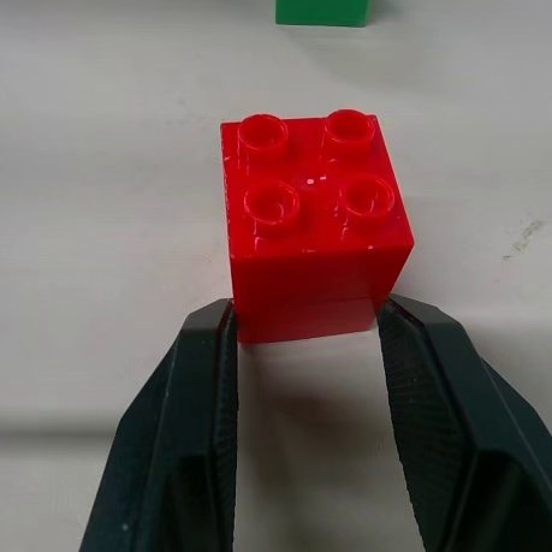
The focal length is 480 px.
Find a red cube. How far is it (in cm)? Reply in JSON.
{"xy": [321, 239], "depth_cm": 7.8}
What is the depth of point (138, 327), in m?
0.11
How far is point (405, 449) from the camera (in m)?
0.08
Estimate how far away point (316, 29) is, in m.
0.16
